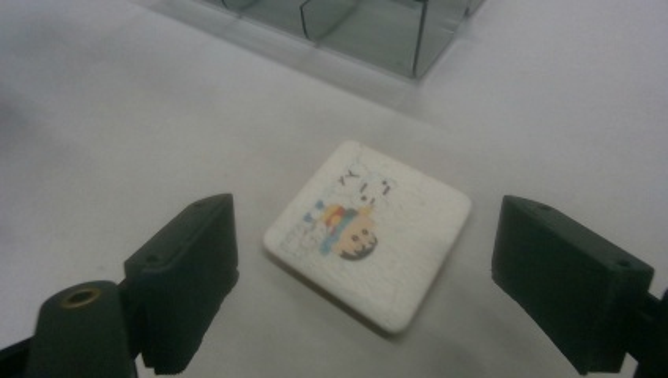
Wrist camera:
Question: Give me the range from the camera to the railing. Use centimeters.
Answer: I can't answer that: there isn't a railing in the photo.

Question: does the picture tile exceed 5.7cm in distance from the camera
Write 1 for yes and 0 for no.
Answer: 1

